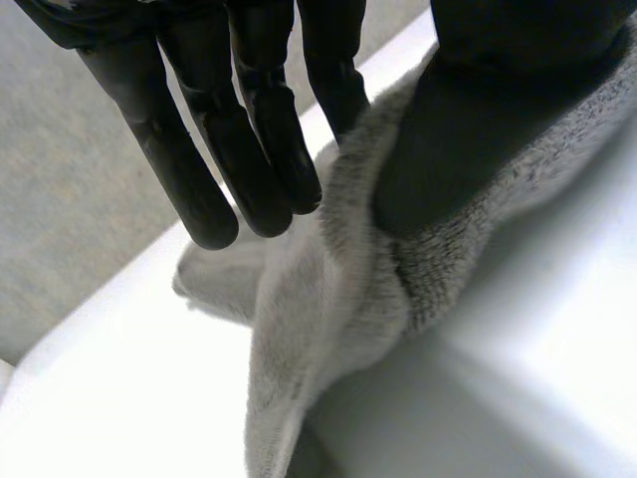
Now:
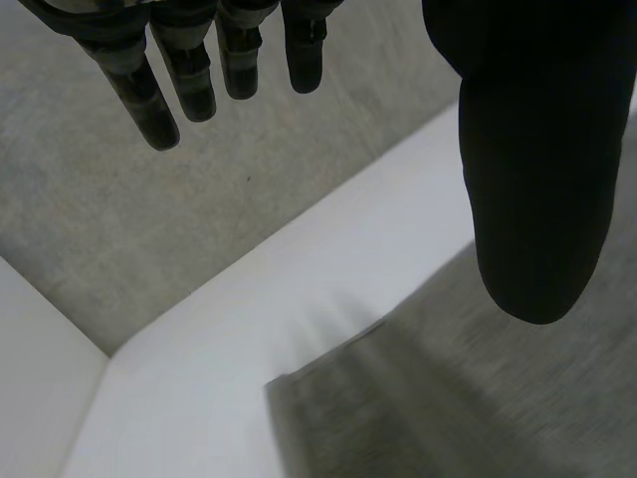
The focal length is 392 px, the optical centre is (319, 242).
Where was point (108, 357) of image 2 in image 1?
[13, 365]
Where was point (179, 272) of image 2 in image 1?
[80, 273]
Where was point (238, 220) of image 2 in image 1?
[134, 215]
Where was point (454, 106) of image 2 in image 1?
hidden
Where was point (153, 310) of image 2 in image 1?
[57, 313]
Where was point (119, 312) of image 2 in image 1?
[20, 320]
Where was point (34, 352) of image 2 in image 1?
out of view
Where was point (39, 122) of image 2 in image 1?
out of view
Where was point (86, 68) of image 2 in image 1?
out of view
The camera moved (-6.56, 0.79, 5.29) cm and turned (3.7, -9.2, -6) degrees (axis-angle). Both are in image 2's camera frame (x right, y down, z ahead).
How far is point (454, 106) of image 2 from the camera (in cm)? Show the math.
Match in image 1: hidden, so can't triangulate
Estimated depth ~ 70.3 cm
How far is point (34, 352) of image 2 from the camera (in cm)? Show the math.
Match in image 1: out of view, so can't triangulate
Estimated depth ~ 50.0 cm
